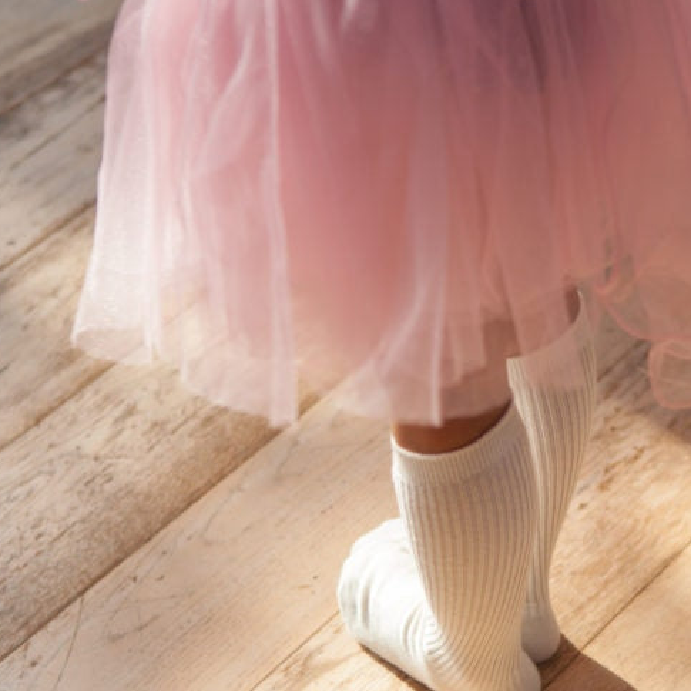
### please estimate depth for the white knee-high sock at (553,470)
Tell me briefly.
Along the camera's viewing axis, the white knee-high sock at (553,470) is 62.8 in out.

